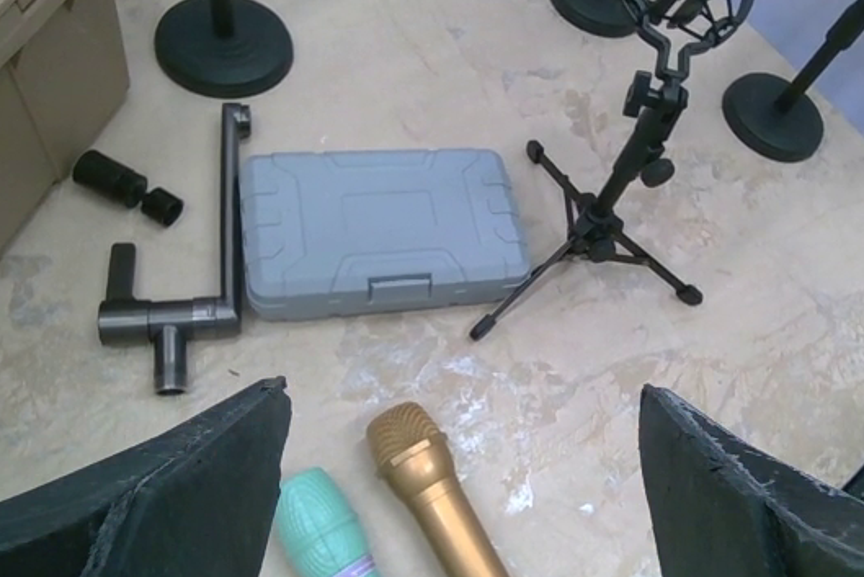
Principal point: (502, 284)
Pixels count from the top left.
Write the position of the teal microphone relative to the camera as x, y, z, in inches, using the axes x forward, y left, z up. (15.6, 4.1, -5.2)
